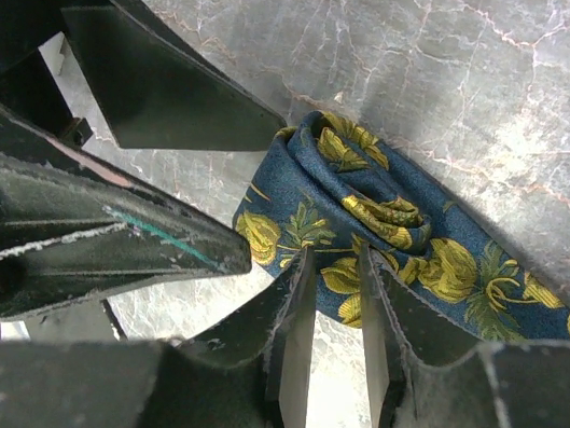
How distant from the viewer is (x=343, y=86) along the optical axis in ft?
0.595

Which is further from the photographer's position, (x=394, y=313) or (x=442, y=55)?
(x=442, y=55)

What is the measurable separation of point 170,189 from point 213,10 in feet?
0.323

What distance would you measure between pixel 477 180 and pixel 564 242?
3.2 centimetres

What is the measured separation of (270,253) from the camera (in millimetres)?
156

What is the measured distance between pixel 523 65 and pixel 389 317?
0.094 meters

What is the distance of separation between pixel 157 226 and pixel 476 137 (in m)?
0.101

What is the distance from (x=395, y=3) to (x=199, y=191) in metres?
0.138

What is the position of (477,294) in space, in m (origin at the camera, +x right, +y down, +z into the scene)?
(0.058, 0.024, 0.134)

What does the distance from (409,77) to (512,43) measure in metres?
0.036

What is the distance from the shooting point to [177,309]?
0.271 metres

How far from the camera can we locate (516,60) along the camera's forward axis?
5.26 inches

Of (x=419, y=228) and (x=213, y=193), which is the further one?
(x=213, y=193)

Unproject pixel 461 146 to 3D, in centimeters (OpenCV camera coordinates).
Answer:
(5.8, -2.2, 14.7)

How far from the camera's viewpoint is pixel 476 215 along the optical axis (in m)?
0.145

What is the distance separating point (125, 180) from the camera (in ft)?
0.426

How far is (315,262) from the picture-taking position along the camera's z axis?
0.140 meters

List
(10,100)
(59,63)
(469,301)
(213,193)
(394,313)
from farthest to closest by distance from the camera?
(59,63) > (213,193) > (10,100) > (469,301) > (394,313)

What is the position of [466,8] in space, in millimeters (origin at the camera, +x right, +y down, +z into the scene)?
(59, -67, 144)

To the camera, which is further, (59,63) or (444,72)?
(59,63)

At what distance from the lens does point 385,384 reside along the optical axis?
74mm

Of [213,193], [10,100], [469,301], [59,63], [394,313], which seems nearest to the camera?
[394,313]

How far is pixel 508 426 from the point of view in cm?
3.0
